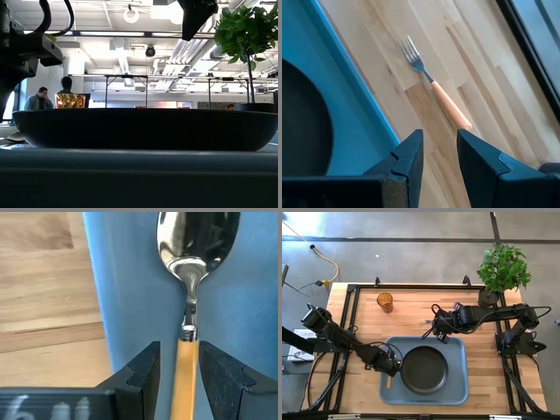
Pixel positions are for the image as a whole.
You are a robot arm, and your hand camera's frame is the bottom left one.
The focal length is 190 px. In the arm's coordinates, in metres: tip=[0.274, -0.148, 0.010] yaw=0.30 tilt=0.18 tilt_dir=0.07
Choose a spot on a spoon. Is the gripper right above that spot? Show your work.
Spoon: pixel (195, 246)
Going straight down, the gripper lands at: (176, 337)
Gap right in the image ≈ 0.008 m
Gap up in the image ≈ 0.057 m
Image right, in the arm's axes = (cos(yaw), sin(yaw)) = (cos(0.30), sin(0.30)) = (0.955, 0.296)
Image up, in the arm's axes = (-sin(yaw), cos(yaw)) = (-0.296, 0.955)
Move = gap right × image right + gap up × image up = 0.008 × (0.955, 0.296) + 0.057 × (-0.296, 0.955) = (-0.009, 0.057) m
Goal = tip + move = (0.274, -0.148) + (-0.009, 0.057) = (0.265, -0.091) m
Distance to move = √((-0.009)² + 0.057²) = 0.058 m
Lined up (within 0.02 m)? 0.058 ≥ 0.02, so no
